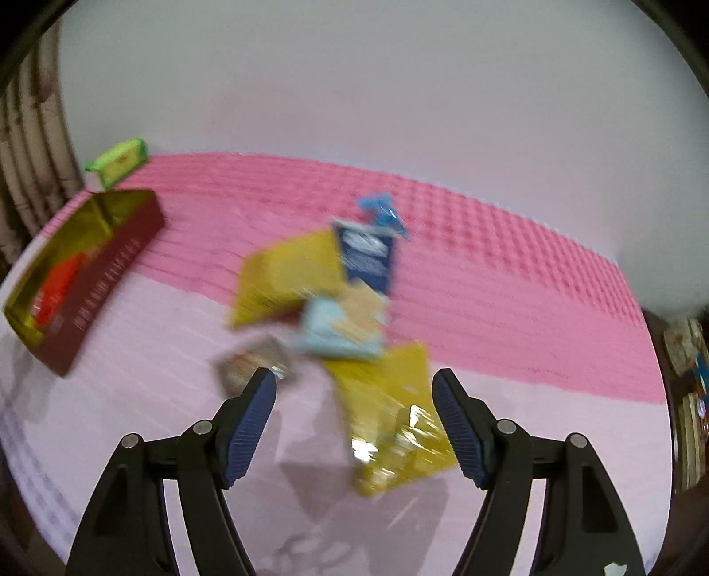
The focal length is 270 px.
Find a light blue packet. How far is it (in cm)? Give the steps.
Pixel: (337, 332)
Opposite edges: (302, 315), (385, 322)
Size in the image = √((385 - 302)² + (322 - 315)²) = 83 px
True size ≈ 5.6 cm
Distance = focal length · true size / size in the image = 270 · 5.6 / 83 = 18.2 cm
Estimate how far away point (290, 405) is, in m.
0.171
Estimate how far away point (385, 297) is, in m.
0.194
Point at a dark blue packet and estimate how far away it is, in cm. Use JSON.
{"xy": [368, 257], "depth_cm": 20.8}
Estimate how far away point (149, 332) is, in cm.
18.8
